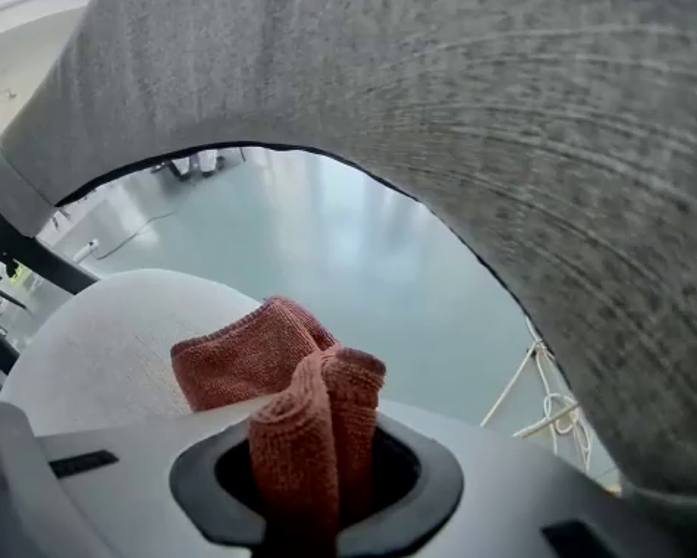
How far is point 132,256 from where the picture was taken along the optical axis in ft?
2.857

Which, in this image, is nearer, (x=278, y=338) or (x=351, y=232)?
(x=278, y=338)

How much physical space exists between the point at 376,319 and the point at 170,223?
1251 millimetres

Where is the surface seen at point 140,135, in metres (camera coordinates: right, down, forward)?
(-0.175, -0.127, 0.124)

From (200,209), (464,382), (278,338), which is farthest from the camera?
(200,209)

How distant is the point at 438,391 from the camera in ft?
1.666

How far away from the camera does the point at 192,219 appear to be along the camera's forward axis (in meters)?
1.050

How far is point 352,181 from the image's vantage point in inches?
48.86

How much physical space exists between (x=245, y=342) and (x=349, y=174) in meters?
1.375

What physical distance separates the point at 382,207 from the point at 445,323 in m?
0.640

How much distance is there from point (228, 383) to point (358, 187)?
1234 millimetres

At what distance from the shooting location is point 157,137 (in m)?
0.126

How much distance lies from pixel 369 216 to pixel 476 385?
31.02 inches

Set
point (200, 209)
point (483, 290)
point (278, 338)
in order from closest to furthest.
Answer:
point (278, 338) → point (483, 290) → point (200, 209)

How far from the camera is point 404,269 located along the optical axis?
0.798 metres

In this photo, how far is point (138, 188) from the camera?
1.541 m

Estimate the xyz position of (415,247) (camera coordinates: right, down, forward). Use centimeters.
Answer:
(26.9, -12.6, 87.3)

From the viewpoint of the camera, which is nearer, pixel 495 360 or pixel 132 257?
pixel 495 360

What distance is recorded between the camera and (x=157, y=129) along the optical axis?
122 millimetres

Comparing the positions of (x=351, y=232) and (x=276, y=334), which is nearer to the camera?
(x=276, y=334)

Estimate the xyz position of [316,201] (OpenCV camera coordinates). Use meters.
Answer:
(-0.162, -0.400, 1.108)

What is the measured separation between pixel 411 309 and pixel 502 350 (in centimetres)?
30.0

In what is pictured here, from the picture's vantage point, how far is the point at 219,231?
0.970m
